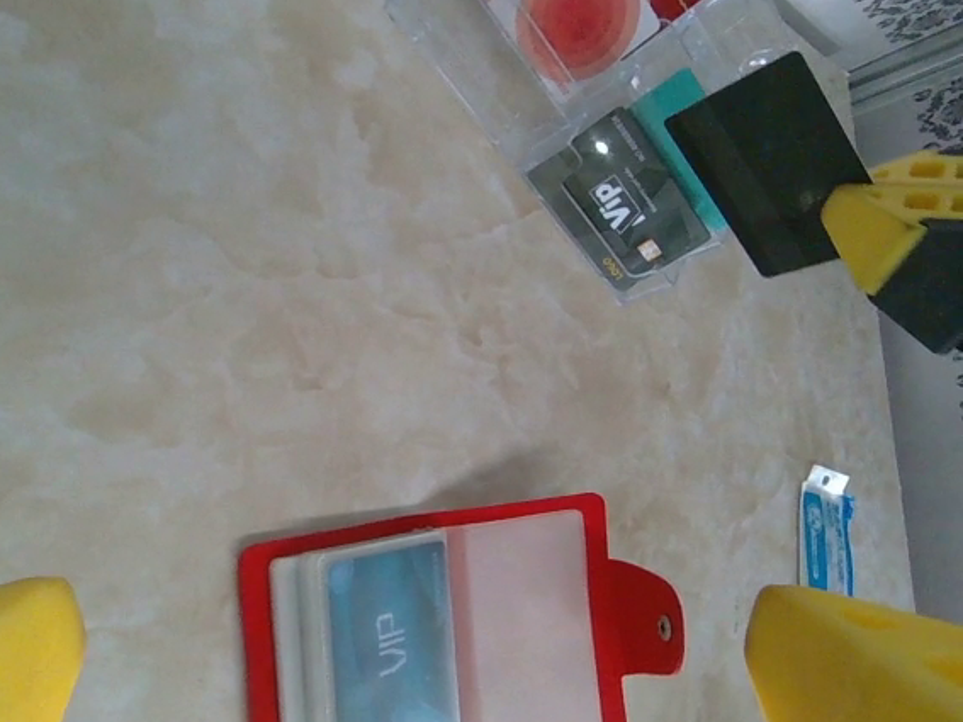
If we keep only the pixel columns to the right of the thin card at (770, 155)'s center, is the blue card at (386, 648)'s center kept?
no

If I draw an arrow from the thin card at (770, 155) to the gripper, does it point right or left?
left

